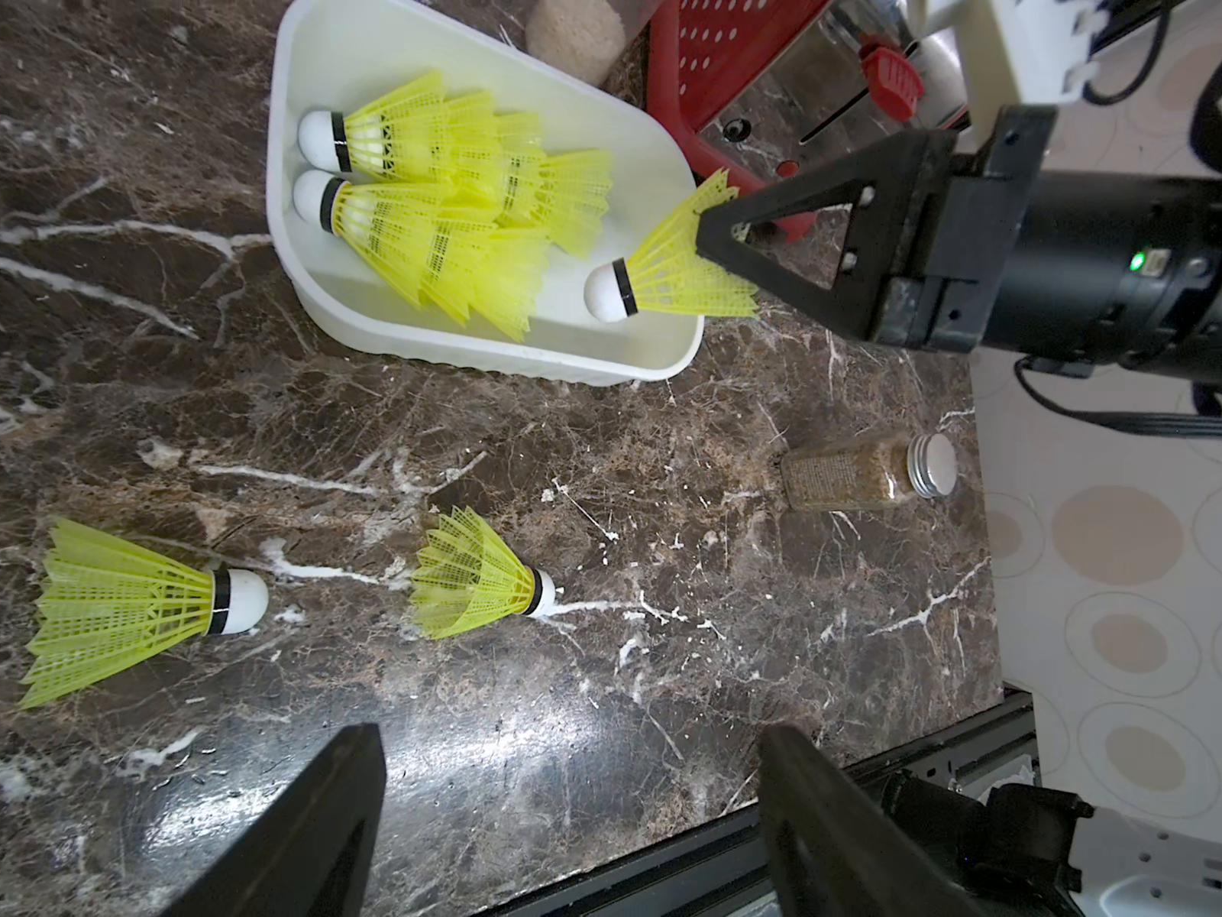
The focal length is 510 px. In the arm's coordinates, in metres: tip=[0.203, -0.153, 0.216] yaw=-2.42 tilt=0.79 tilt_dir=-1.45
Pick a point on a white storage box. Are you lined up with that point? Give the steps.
White storage box: at (476, 358)
Spot straight below the gripper: (374, 617)
Gap right in the image ~ 0.037 m
Gap up in the image ~ 0.126 m
Image right, in the arm's axes = (cos(yaw), sin(yaw)) = (cos(-2.42), sin(-2.42)) = (-0.751, -0.661)
Image up, in the arm's axes = (-sin(yaw), cos(yaw)) = (0.661, -0.751)
Move = gap right * image right + gap up * image up = 0.037 * (-0.751, -0.661) + 0.126 * (0.661, -0.751) = (0.055, -0.119) m
Target = tip + move = (0.203, -0.153) + (0.055, -0.119) = (0.258, -0.272) m
Length of the move = sqrt(0.055**2 + (-0.119)**2) = 0.131 m
Lined up (within 0.02 m)? 0.131 >= 0.02, so no
